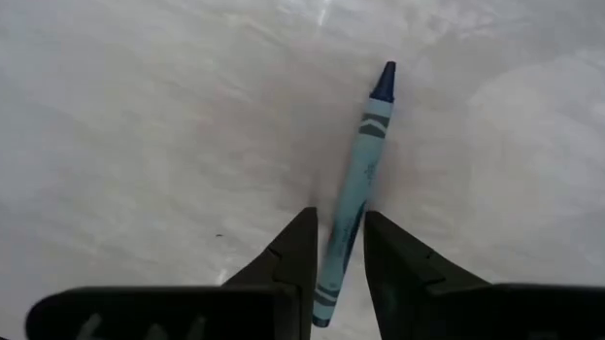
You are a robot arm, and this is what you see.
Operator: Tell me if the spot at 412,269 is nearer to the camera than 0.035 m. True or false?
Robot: False.
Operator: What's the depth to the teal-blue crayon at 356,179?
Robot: 0.094 m.
